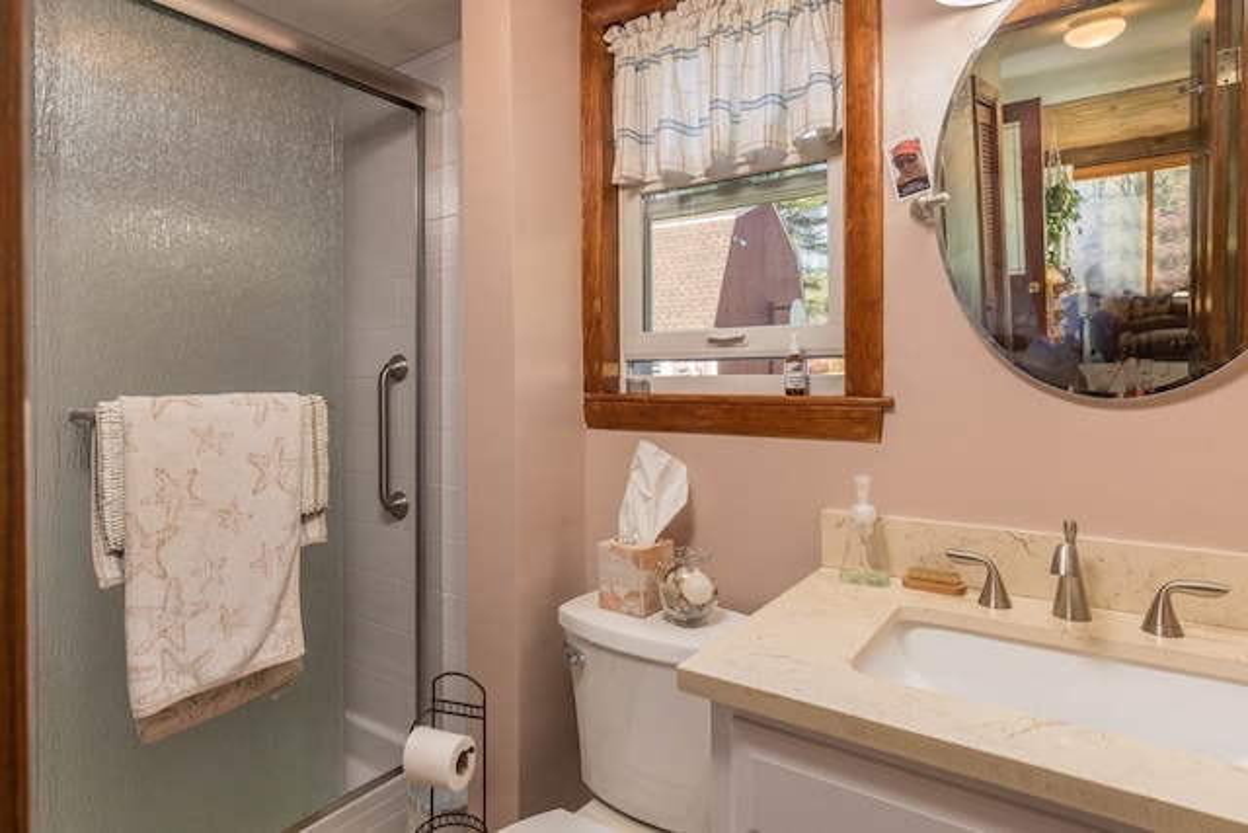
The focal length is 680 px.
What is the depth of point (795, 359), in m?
1.35
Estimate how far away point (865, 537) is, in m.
1.20
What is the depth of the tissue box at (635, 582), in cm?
132.5
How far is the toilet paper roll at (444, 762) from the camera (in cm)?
134.8
